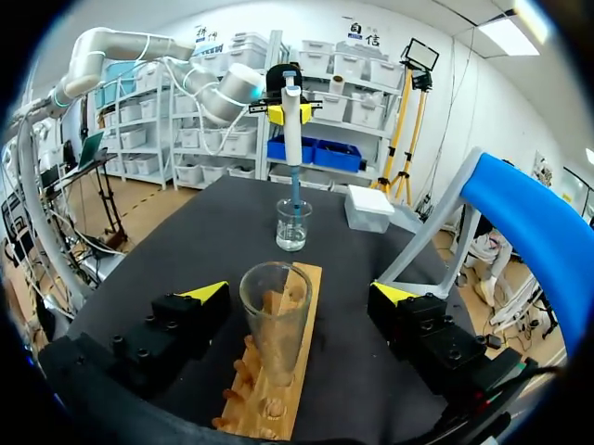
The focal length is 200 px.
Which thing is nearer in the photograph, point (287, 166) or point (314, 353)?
point (314, 353)

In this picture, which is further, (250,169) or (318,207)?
(250,169)

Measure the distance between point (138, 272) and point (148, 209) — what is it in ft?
6.600

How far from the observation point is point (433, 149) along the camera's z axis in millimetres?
1890

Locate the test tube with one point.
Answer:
(276, 324)

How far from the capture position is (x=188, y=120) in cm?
209.8

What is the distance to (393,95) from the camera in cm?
148.4

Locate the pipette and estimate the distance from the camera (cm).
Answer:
(290, 121), 25.2 cm

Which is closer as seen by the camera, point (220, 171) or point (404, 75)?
point (404, 75)

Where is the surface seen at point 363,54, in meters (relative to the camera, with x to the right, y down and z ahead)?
(0.683, -1.775, 1.506)

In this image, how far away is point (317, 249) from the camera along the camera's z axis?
386 millimetres

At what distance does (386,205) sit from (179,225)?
497 millimetres

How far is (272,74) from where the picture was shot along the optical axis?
28.4 centimetres

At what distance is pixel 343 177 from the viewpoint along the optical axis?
2108 millimetres

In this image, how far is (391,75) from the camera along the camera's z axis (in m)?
1.214

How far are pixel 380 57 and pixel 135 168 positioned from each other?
11.936ft

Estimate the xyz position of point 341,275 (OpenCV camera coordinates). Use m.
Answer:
(0.071, 0.104, 0.330)

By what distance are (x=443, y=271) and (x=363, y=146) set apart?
6.590 ft

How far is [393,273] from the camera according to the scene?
10.74 inches
